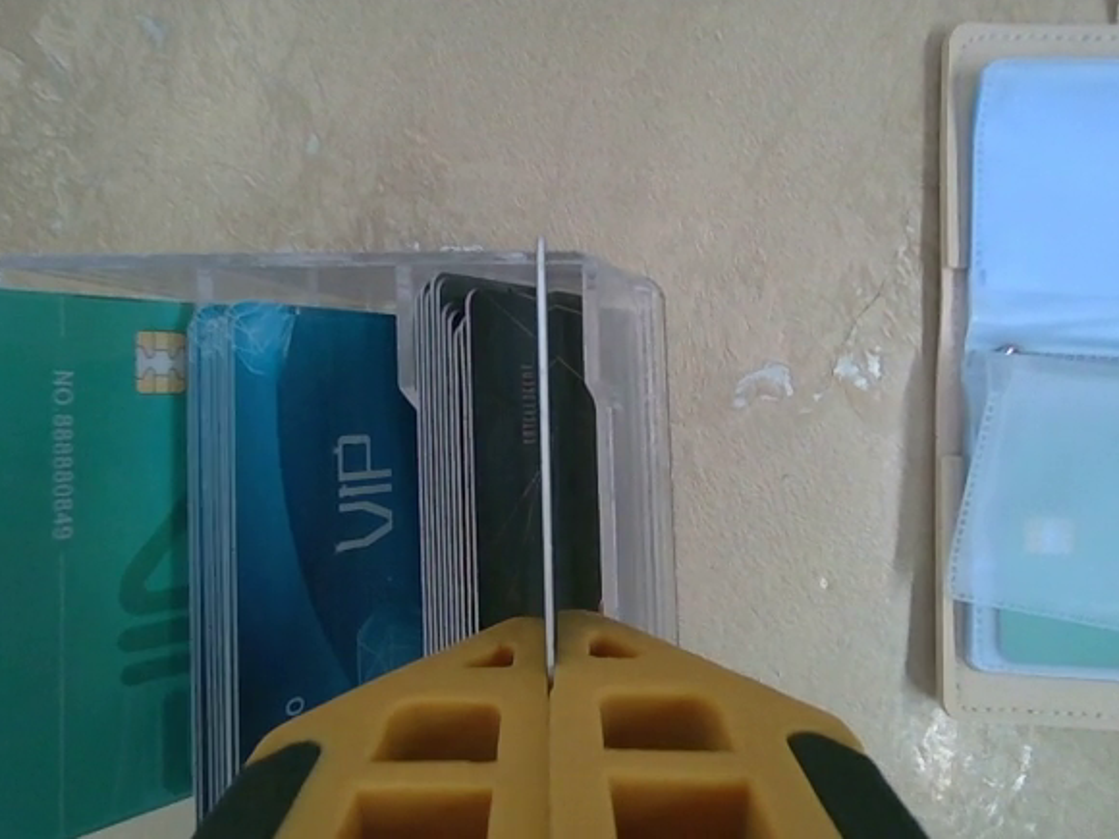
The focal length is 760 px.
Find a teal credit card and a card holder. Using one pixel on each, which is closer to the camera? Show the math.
Teal credit card: pixel (60, 676), depth ≈ 11.8 cm
Card holder: pixel (1060, 525), depth ≈ 16.8 cm
Comparison: 11.8 < 16.8
Answer: teal credit card
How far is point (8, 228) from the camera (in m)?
0.189
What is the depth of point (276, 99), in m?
0.187
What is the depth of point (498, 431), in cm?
13.1
